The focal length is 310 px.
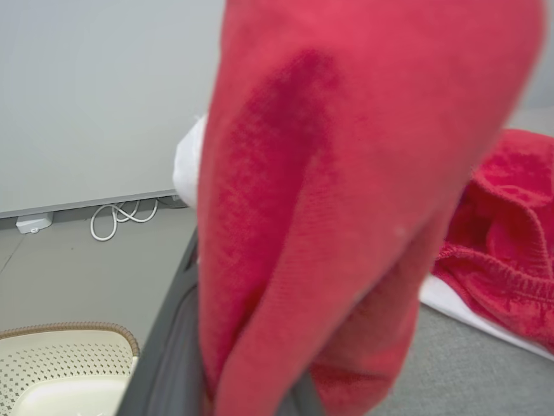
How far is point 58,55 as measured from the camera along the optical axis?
1.842 feet

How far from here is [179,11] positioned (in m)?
0.572

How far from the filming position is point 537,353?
217mm

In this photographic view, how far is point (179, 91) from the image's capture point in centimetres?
66.8

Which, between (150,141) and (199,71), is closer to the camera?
(199,71)

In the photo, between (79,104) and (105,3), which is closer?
(105,3)

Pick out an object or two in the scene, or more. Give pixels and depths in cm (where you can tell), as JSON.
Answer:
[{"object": "red garment", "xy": [327, 204]}, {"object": "basket", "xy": [29, 369], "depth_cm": 46.7}, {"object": "sofa", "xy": [454, 389], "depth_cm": 20.7}]

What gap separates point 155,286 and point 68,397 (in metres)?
0.265

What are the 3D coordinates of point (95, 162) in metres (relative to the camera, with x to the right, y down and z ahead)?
(-0.465, -0.119, 0.728)

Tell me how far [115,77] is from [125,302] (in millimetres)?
499

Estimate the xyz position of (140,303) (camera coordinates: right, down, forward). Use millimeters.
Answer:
(-302, 214, 646)

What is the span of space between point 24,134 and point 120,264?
391 mm

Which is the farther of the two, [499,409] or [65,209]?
[65,209]

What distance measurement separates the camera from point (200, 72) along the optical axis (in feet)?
2.140

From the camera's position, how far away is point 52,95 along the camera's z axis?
1.985 feet

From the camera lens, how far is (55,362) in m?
0.476

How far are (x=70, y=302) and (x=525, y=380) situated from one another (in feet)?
2.527

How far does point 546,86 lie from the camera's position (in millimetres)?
841
